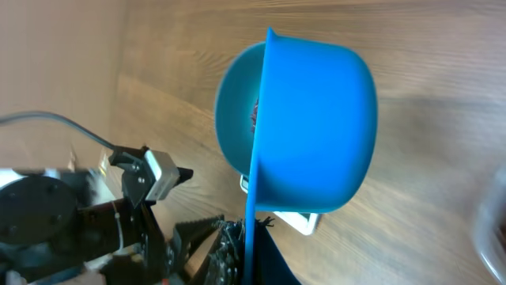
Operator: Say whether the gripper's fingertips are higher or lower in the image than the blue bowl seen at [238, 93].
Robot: The gripper's fingertips are lower in the image.
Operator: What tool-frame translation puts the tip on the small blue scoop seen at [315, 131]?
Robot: 24 mm right, 35 mm up and 18 mm forward in the gripper frame.
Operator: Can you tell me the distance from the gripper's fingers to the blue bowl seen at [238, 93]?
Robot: approx 306 mm
